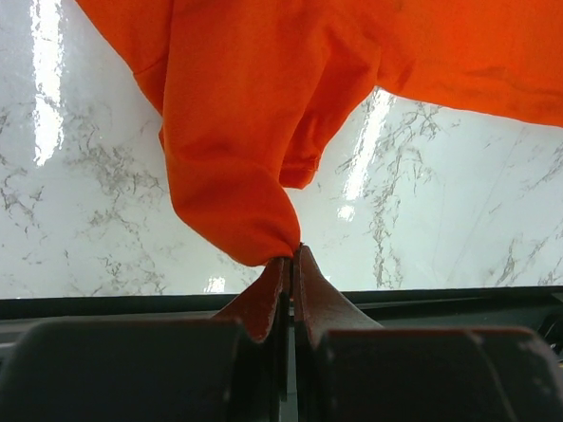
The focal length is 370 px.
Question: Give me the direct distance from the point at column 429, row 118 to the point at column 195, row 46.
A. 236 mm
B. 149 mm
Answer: B

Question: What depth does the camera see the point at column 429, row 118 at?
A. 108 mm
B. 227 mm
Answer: B

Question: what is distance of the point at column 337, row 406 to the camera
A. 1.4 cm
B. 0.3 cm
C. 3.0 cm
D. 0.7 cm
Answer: C

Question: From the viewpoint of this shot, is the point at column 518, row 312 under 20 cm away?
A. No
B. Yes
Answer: A

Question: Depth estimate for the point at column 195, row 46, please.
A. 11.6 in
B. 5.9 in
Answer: B

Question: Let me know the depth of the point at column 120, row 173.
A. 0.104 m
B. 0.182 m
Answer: B

